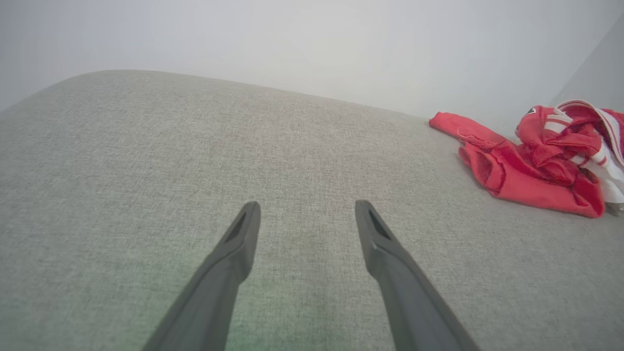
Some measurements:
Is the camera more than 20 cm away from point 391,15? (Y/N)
Y
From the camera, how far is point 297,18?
Roughly 46.6 cm
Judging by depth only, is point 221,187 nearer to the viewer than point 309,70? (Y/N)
Y
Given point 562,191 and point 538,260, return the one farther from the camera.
Point 562,191
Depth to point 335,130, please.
Roughly 27.1 cm
